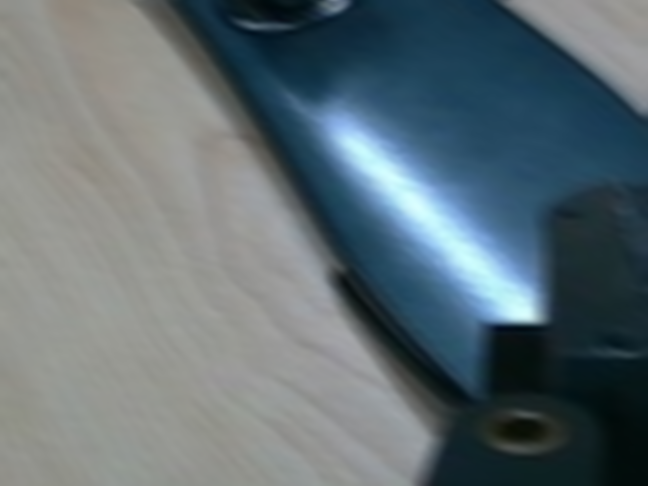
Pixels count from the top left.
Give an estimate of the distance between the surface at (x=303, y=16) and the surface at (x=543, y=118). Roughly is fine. 45 mm
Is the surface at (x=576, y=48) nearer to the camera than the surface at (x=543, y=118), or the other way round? the surface at (x=543, y=118)
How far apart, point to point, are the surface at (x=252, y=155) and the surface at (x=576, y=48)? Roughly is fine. 57 mm
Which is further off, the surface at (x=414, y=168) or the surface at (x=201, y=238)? the surface at (x=201, y=238)
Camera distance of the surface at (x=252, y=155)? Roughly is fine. 174 mm
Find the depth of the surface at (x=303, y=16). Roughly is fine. 165 mm
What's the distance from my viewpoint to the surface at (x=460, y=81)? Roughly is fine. 151 mm
